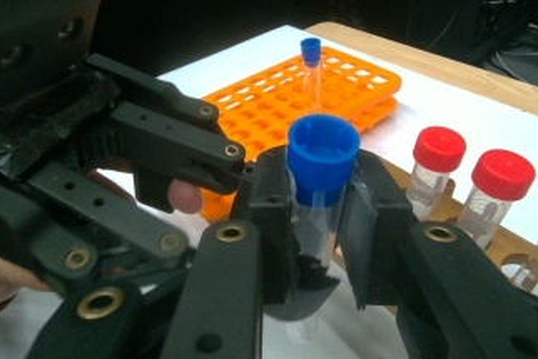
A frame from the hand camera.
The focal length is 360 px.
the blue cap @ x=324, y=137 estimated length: 2 centimetres.
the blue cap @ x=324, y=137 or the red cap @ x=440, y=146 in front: The blue cap.
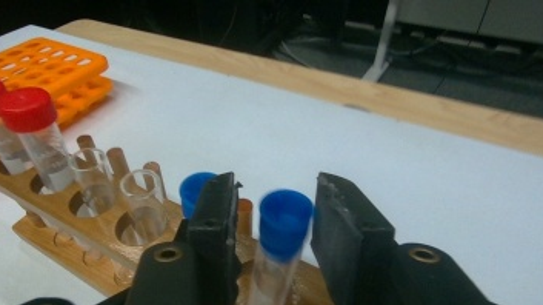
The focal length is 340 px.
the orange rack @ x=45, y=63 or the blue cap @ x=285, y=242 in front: The blue cap.
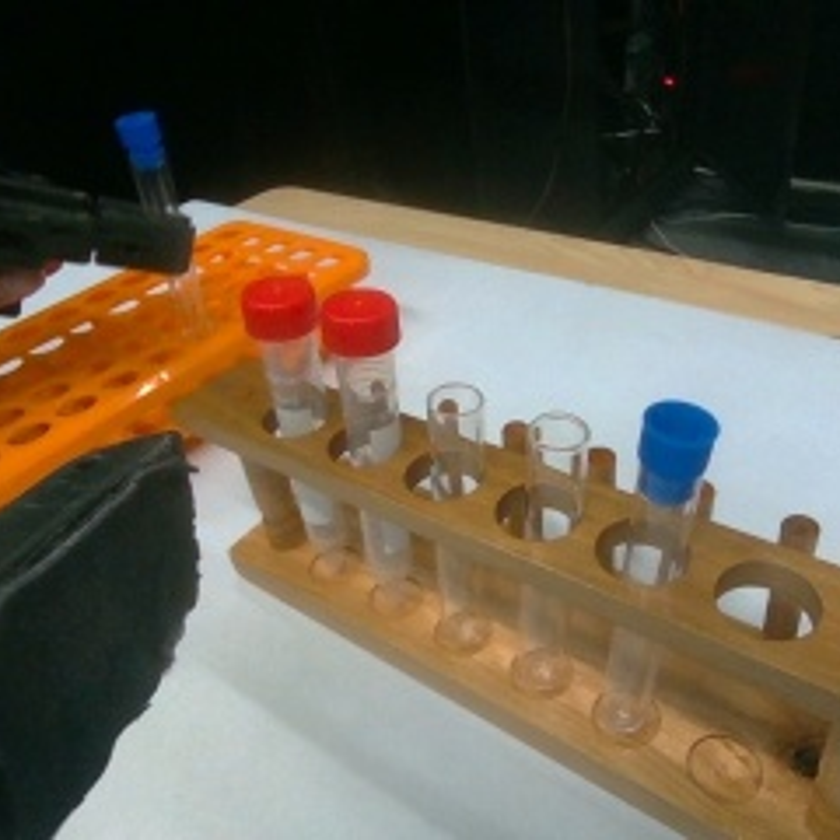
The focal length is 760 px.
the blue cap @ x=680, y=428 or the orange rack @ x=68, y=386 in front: The blue cap.
